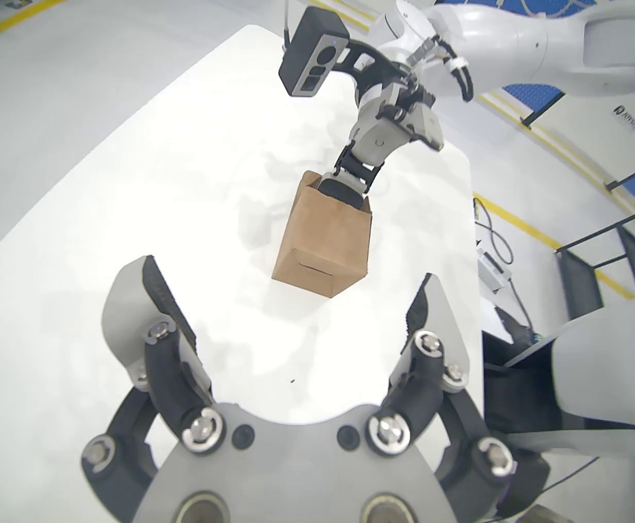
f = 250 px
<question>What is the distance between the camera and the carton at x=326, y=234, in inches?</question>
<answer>9.7 in</answer>
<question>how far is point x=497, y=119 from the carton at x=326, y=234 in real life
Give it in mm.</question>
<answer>3125 mm</answer>
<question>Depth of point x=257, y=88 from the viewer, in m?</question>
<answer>0.420 m</answer>
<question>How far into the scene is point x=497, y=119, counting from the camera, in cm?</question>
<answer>243.9 cm</answer>
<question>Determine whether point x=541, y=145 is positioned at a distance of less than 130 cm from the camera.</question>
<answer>No</answer>
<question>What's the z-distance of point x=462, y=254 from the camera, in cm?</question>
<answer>45.8 cm</answer>
